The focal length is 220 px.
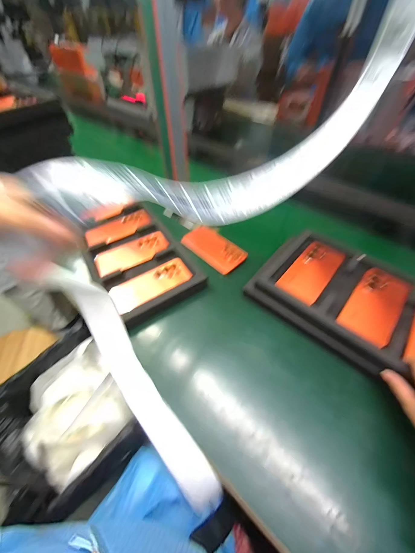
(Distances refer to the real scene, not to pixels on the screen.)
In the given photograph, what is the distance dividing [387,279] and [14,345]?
1.058 meters

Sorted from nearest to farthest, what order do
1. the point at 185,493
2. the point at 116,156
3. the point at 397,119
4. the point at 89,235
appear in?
the point at 185,493, the point at 89,235, the point at 397,119, the point at 116,156

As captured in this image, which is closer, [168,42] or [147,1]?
[147,1]

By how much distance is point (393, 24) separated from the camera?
0.220 meters

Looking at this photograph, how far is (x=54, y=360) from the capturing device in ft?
1.910

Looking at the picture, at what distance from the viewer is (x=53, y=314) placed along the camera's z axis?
1.150m

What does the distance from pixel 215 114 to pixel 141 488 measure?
1500mm

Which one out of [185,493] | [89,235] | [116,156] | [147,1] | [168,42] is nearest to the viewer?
[185,493]

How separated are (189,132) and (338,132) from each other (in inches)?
42.81

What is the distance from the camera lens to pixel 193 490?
0.291 metres

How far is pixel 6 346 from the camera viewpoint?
2.324 ft

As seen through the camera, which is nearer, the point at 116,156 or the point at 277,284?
the point at 277,284

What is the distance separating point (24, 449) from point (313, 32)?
1949 millimetres

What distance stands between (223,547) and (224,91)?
159.3 centimetres

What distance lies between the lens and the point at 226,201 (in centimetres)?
29.4

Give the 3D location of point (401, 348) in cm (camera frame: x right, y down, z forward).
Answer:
(31.3, 11.6, 35.3)

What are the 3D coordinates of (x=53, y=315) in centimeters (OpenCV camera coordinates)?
(-81.3, 20.5, 115.3)

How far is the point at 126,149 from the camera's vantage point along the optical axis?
1.746m

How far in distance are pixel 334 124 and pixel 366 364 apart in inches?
14.14

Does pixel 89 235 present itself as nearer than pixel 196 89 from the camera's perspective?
Yes

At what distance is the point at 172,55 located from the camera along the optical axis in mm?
404

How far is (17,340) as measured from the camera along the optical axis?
0.724 metres

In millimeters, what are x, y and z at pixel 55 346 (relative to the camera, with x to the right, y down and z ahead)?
(-400, 184, 576)
